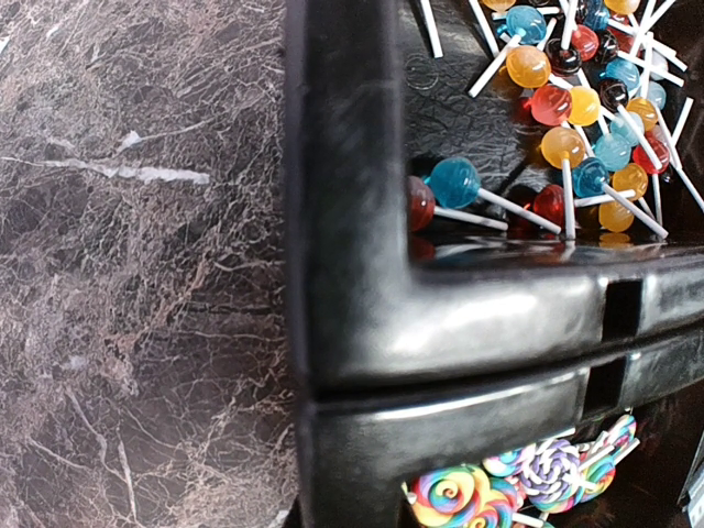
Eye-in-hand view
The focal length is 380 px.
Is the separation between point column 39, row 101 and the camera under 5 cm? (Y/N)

N

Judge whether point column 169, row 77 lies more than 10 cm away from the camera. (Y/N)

Y

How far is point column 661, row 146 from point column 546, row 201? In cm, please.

Approximately 6.3 cm

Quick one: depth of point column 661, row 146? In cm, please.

Approximately 10.3 cm

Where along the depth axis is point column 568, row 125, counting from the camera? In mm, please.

Approximately 105 mm

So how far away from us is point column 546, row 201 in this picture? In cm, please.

Approximately 10.6 cm

